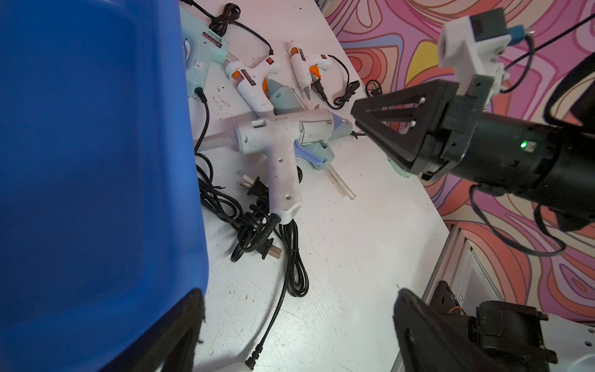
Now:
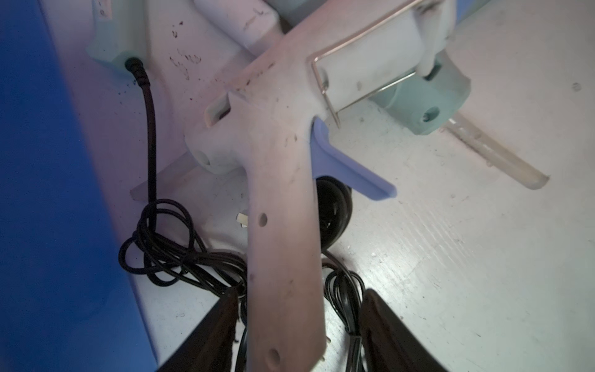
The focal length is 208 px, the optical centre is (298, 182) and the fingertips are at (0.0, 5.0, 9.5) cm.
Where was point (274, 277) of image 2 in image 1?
[287, 175]
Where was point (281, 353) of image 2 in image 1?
[291, 196]
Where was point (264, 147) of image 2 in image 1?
[280, 140]
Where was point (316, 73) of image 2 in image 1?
[301, 125]
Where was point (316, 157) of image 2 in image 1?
[295, 150]
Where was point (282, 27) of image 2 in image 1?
[273, 112]
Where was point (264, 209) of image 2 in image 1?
[281, 157]
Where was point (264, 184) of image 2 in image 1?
[281, 150]
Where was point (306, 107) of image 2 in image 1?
[295, 134]
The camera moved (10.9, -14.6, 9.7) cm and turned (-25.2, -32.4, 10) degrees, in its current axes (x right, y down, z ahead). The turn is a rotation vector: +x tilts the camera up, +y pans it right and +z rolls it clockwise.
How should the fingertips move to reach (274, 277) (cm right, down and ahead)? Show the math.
Same point in image 1: (287, 175)
Lens distortion: small
Without the rotation = (287, 175) rotated by (25.2, 32.4, -10) degrees = (413, 54)
Shift in y = 54 - 277 = -223 px
Pixels from centre = 54 - 182 = -128 px
Depth = (focal length × move down - pixels from centre × move ahead) / shift = (208 × (-14.6) - (-128) × 9.7) / (-223) = (-3036.8 - (-1241.6)) / (-223) = -1795.2 / (-223) = 8.1 cm
Right of the camera ≈ -0.9 cm
Down from the camera ≈ 3.4 cm
From the fingertips = (right, down, depth) - fingertips = (-0.9, 3.4, 8.1) - (0.0, 5.0, 9.5) = (-0.9, -1.6, -1.4) cm
Between the fingers? no
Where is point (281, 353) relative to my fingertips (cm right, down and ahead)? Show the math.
Same point in image 1: (291, 196)
Lens distortion: small
Without the rotation = (291, 196) rotated by (25.2, 32.4, -10) degrees = (421, 81)
Shift in y = 81 - 353 = -272 px
Pixels from centre = 81 - 182 = -101 px
Depth = (focal length × move down - pixels from centre × move ahead) / shift = (208 × (-14.6) - (-101) × 9.7) / (-272) = (-3036.8 - (-979.7)) / (-272) = -2057.1 / (-272) = 7.6 cm
Right of the camera ≈ -0.6 cm
Down from the camera ≈ 5.8 cm
From the fingertips = (right, down, depth) - fingertips = (-0.6, 5.8, 7.6) - (0.0, 5.0, 9.5) = (-0.6, 0.8, -1.9) cm
Between the fingers? yes
